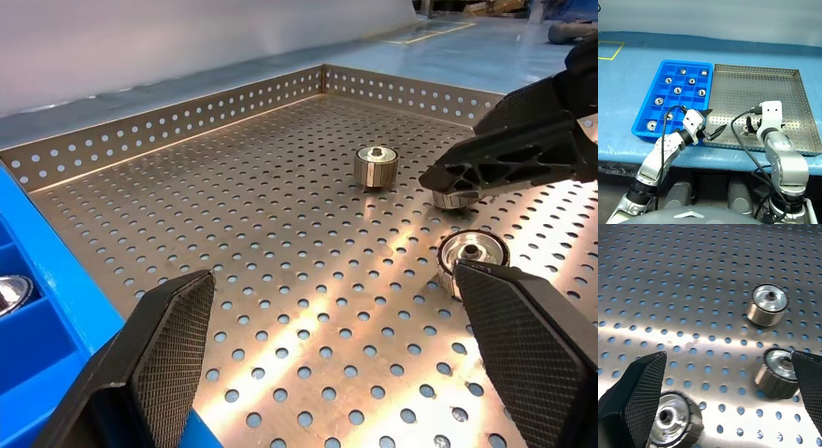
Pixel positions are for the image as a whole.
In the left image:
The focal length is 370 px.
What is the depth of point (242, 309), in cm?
20.0
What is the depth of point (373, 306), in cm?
19.8
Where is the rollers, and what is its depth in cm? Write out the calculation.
Position in the image: (377, 166)
Endpoints: (375, 145), (375, 189)
Span in the image = 189 - 145 = 44 px
Real span ≈ 3.6 cm
Depth = focal length × real span / span in the image = 370 × 3.6 / 44 = 30.3 cm
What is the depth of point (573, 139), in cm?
17.7
